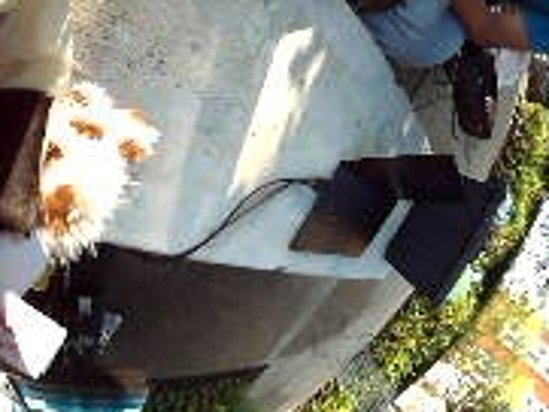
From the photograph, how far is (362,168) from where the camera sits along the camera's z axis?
1.599 ft

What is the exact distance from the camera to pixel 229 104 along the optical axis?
334 mm

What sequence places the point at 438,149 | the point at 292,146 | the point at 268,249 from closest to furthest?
the point at 292,146, the point at 268,249, the point at 438,149

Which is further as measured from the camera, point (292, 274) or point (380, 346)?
point (380, 346)

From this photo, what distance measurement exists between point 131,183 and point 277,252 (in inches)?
14.28

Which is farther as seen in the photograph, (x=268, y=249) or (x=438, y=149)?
(x=438, y=149)

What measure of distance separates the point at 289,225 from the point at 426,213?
22.74 inches

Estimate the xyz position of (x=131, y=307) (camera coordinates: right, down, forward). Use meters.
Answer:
(-0.737, 0.519, 1.005)

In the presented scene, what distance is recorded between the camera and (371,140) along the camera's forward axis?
532 mm

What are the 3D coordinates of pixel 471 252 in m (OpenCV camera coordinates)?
(0.621, 0.150, 0.563)

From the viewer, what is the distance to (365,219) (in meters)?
0.660

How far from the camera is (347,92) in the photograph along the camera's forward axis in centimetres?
43.1

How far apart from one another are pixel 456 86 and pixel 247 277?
1.422 meters

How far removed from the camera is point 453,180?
40.3 cm

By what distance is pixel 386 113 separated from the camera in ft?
1.705

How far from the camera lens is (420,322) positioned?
3377mm

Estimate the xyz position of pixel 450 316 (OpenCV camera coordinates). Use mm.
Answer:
(3065, 1956, 3080)

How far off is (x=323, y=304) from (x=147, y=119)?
2.047m

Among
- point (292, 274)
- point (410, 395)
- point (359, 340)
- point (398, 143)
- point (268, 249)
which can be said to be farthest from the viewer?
point (410, 395)

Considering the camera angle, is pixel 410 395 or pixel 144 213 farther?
pixel 410 395

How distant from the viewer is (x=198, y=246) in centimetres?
42.0

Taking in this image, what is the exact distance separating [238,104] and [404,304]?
15.085ft

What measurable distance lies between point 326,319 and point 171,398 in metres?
1.644
